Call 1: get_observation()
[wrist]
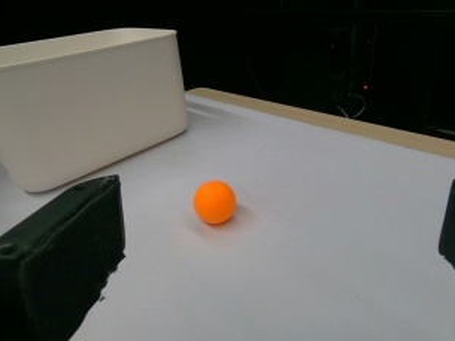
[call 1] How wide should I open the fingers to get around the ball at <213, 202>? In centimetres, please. 3.9 cm
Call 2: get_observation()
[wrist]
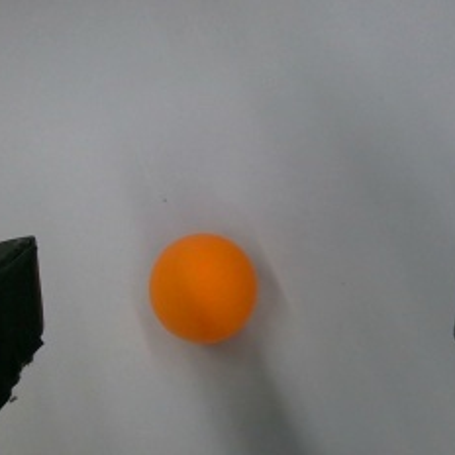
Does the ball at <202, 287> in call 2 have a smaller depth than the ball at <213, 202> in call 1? yes
